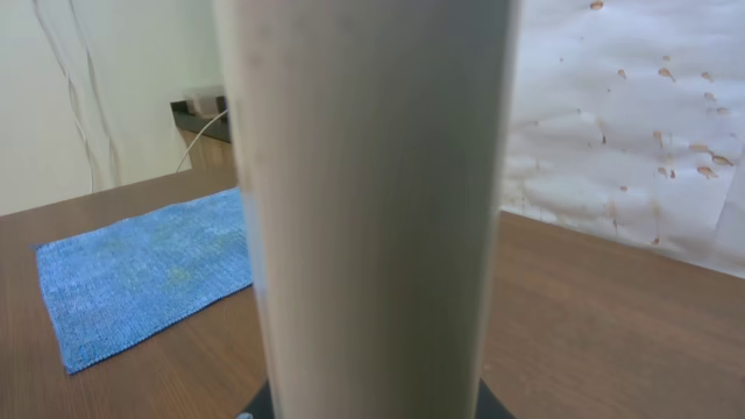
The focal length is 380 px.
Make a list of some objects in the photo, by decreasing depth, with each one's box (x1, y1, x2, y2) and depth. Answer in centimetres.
- blue cloth: [36, 189, 251, 374], 38.7 cm
- white paper sheet: [503, 0, 745, 277], 38.0 cm

